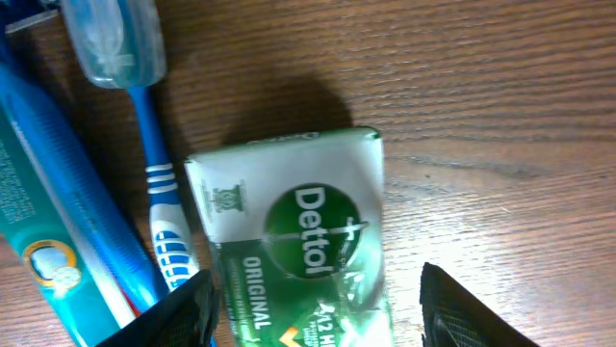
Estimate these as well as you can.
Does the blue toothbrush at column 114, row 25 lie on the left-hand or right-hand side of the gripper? Left
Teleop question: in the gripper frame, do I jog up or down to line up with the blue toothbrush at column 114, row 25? Up
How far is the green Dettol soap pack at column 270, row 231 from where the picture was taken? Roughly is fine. 3 inches
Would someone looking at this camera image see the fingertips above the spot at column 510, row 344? Yes
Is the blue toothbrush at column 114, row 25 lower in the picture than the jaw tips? No
